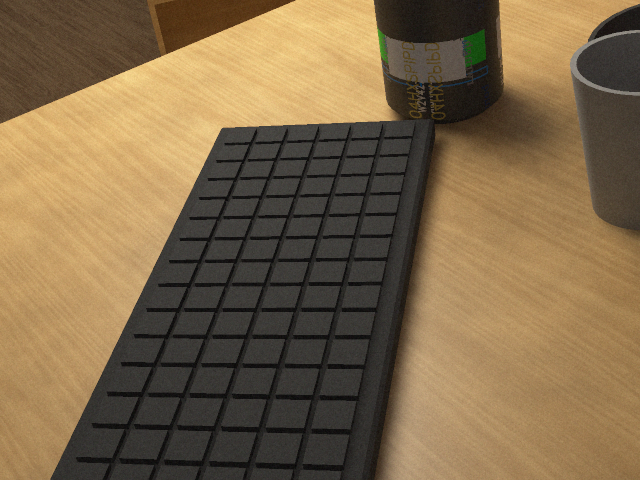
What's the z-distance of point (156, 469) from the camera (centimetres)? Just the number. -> 43.3
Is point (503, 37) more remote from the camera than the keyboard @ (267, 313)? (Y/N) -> Y
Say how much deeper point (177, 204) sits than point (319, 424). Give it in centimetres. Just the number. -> 18.5
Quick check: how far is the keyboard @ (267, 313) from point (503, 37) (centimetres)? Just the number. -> 32.6
